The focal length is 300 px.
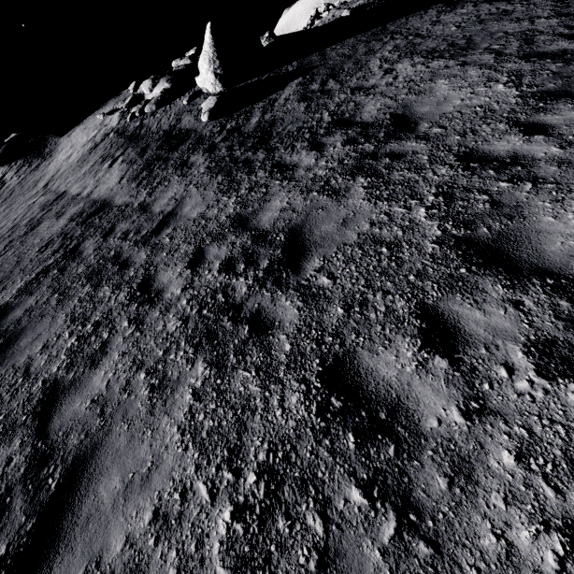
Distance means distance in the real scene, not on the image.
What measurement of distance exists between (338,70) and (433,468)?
40.3ft

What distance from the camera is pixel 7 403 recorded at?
4.45 metres

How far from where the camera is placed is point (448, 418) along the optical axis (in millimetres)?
2313

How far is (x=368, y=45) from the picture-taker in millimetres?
11258

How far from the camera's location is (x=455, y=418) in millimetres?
2294

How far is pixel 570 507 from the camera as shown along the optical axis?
5.77ft

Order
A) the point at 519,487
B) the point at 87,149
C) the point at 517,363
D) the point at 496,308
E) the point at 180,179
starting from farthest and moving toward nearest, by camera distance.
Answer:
the point at 87,149 > the point at 180,179 > the point at 496,308 > the point at 517,363 > the point at 519,487

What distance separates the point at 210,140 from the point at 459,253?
9512 millimetres

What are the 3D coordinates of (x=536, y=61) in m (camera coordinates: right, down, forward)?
(5.12, -4.64, 6.06)

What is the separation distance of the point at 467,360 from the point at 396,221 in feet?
7.40

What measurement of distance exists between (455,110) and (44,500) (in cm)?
860

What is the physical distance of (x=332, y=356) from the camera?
3.05 metres

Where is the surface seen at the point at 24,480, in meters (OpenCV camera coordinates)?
(-2.90, 2.14, 3.36)

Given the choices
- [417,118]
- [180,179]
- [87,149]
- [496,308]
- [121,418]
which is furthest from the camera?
[87,149]

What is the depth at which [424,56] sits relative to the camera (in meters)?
8.48

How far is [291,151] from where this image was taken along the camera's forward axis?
7523 mm

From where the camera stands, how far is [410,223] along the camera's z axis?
404 centimetres

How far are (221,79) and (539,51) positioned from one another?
436 inches

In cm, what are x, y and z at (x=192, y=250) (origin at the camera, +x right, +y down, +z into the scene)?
(-182, -71, 577)

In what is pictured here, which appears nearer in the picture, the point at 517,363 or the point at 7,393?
the point at 517,363

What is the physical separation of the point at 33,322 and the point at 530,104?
32.9 feet

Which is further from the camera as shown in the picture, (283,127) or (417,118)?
(283,127)

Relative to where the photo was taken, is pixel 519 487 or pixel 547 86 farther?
pixel 547 86
